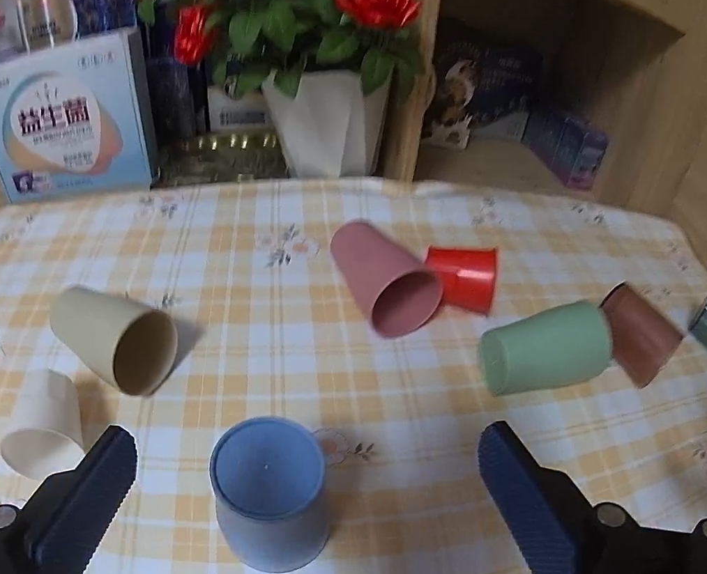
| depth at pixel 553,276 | 47 centimeters |
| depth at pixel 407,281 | 39 centimeters |
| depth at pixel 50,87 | 44 centimeters |
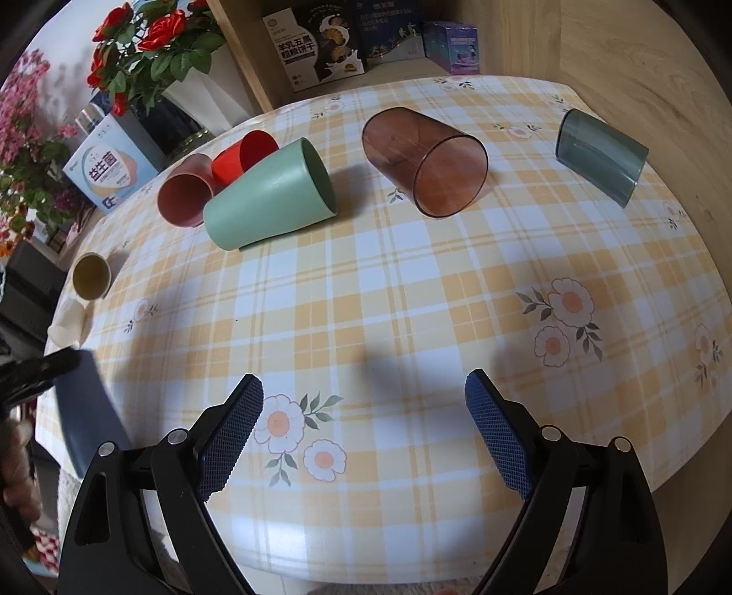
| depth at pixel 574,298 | 16 centimeters |
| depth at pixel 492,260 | 18 centimeters |
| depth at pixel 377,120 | 20 centimeters |
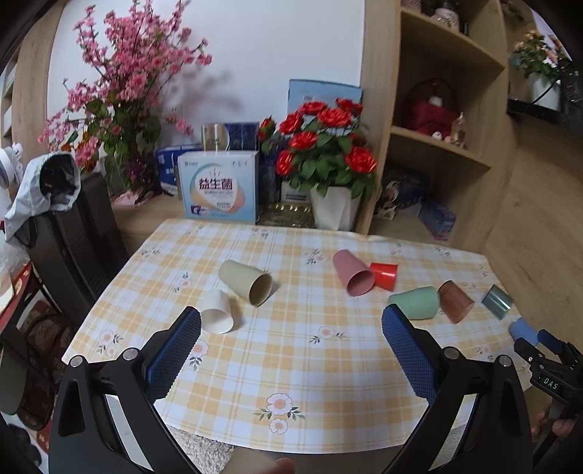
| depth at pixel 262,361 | 34 centimeters |
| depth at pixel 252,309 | 43 centimeters |
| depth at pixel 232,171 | 68 centimeters |
